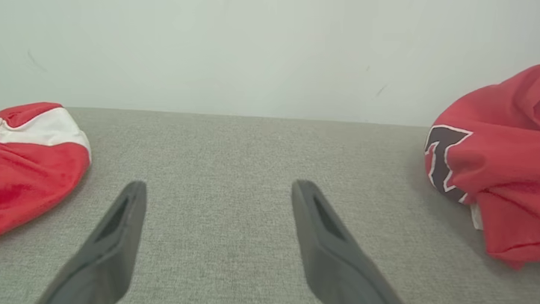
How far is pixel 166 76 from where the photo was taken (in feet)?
1.971

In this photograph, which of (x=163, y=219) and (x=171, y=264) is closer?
(x=171, y=264)

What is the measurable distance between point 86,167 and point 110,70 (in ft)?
1.169

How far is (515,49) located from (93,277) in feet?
2.477

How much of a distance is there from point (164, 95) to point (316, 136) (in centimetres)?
31.2

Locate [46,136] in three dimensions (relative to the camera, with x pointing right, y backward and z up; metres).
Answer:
(-0.186, -0.277, 0.014)

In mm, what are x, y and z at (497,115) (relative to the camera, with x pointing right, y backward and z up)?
(187, -327, 30)

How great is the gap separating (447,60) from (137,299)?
24.71 inches

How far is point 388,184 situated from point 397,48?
1.202 ft

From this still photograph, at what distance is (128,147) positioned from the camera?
0.347 m

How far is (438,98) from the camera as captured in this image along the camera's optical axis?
67.4cm

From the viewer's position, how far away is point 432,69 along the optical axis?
2.139ft

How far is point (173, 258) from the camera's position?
22.8 cm

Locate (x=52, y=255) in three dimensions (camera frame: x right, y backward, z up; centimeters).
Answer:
(-14.4, -21.5, -6.9)

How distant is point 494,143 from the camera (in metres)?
0.282

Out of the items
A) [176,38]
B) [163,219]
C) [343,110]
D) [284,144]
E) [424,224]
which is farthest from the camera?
[343,110]

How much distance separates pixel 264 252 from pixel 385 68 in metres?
0.489

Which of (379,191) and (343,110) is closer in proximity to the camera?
(379,191)

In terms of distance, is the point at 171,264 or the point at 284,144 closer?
the point at 171,264

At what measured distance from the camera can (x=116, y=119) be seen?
16.46 inches

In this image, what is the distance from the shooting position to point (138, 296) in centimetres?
20.1

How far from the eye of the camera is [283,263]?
0.237 m

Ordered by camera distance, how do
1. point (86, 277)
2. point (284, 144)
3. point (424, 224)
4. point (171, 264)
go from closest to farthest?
point (86, 277), point (171, 264), point (424, 224), point (284, 144)
